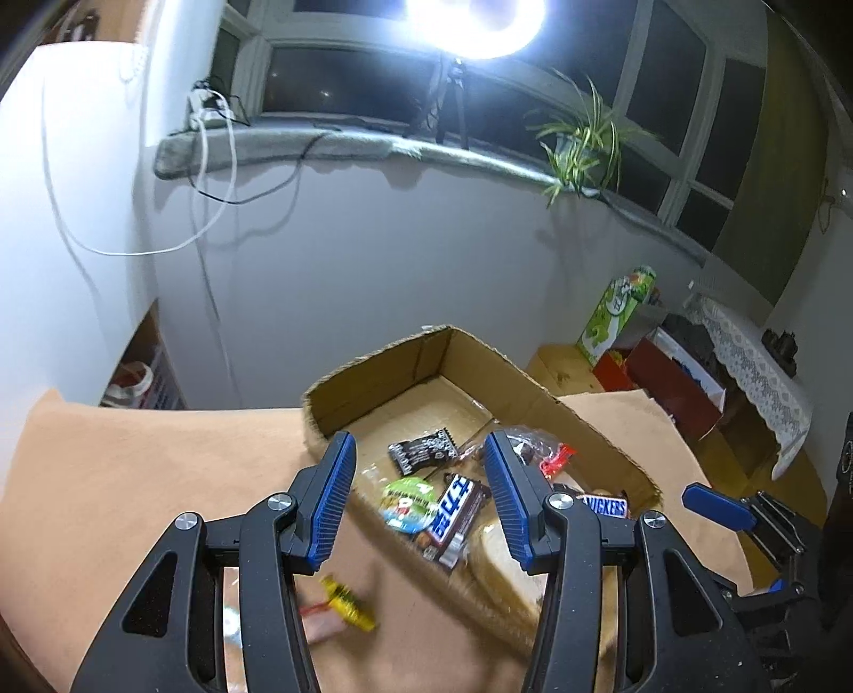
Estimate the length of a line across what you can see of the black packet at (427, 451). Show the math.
Actual size: about 5.1 cm
Opposite edges: (393, 462), (454, 443)
Apparent size = sqrt((454 - 393)^2 + (462 - 443)^2) = 64 px
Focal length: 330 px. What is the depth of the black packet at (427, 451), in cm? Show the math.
Distance from the camera = focal length * actual size / apparent size = 330 * 5.1 / 64 = 26.3 cm
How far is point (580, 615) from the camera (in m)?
0.040
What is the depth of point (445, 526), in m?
0.200
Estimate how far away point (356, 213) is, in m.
0.538
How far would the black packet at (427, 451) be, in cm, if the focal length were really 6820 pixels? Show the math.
Distance from the camera = focal length * actual size / apparent size = 6820 * 5.1 / 64 = 543.5 cm
